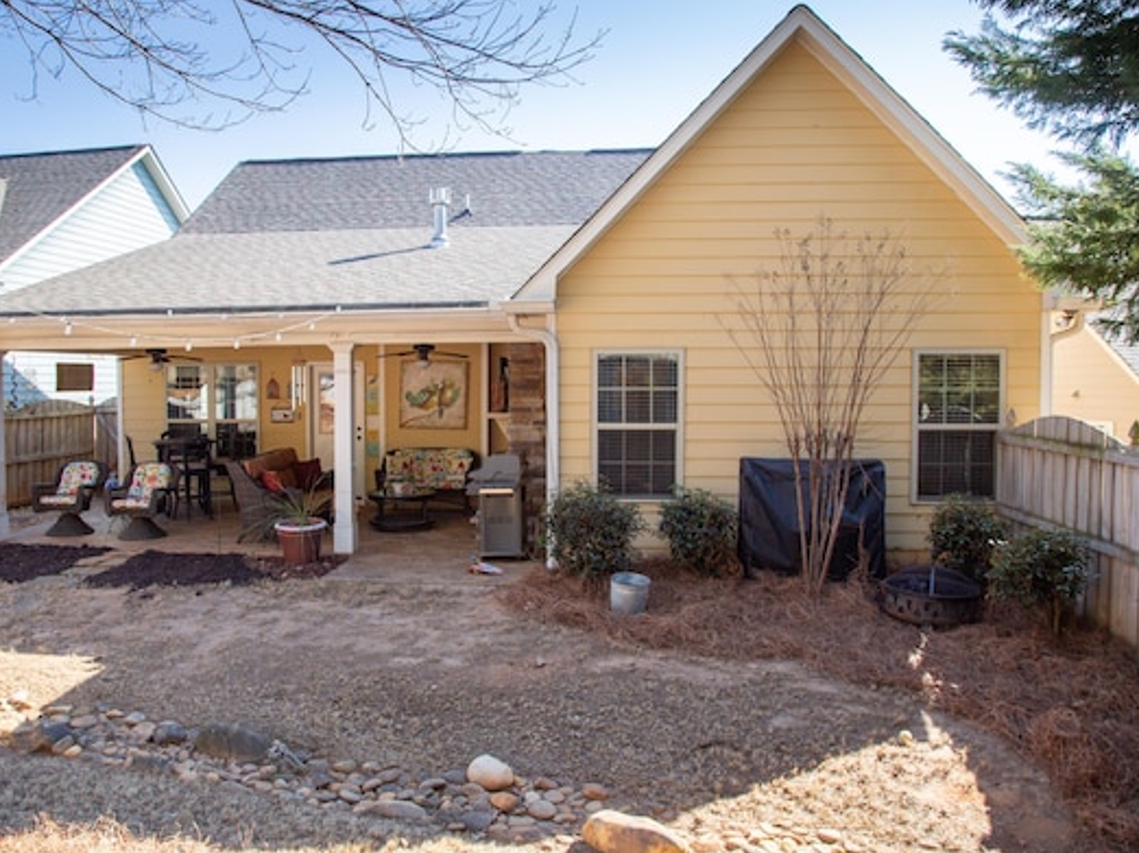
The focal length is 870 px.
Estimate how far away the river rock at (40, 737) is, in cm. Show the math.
Opposite edges: (9, 741), (70, 733)
Real size ≈ 33.0 cm
Size in pixels = √((70 − 9)² + (741 − 733)²) = 62 px
Distance = focal length × real size ÷ size in pixels = 870 × 33.0 ÷ 62 = 463.1 cm
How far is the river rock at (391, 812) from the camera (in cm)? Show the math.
Opposite edges: (354, 806), (428, 816)
Real size ≈ 34.3 cm
Size in pixels = √((428 − 354)² + (816 − 806)²) = 75 px
Distance = focal length × real size ÷ size in pixels = 870 × 34.3 ÷ 75 = 397.9 cm
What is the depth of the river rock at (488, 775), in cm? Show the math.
Opposite edges: (469, 762), (513, 785)
Real size ≈ 24.7 cm
Size in pixels = √((513 − 469)² + (785 − 762)²) = 50 px
Distance = focal length × real size ÷ size in pixels = 870 × 24.7 ÷ 50 = 429.8 cm
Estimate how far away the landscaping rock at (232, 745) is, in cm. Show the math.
Opposite edges: (194, 736), (269, 749)
Real size ≈ 40.7 cm
Size in pixels = √((269 − 194)² + (749 − 736)²) = 76 px
Distance = focal length × real size ÷ size in pixels = 870 × 40.7 ÷ 76 = 465.9 cm
